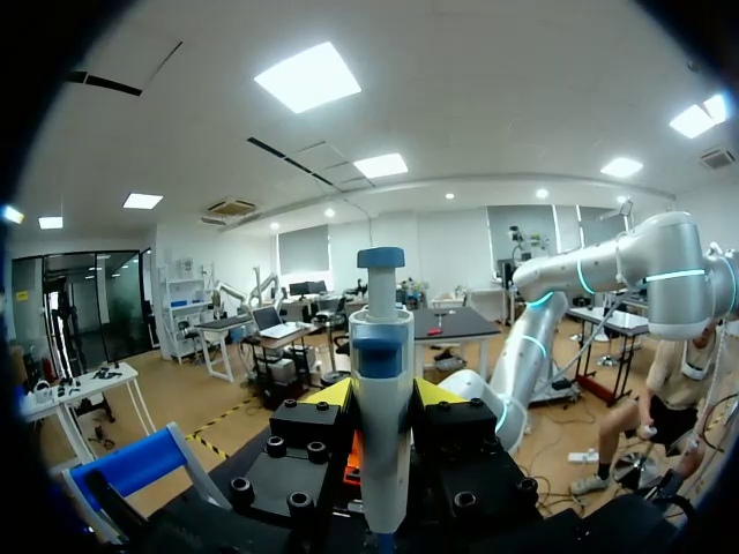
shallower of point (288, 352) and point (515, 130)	Point (515, 130).
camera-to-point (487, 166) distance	2.9 meters.
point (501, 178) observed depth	3.1 meters.
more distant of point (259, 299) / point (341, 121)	Point (259, 299).
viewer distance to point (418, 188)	3.6 meters.
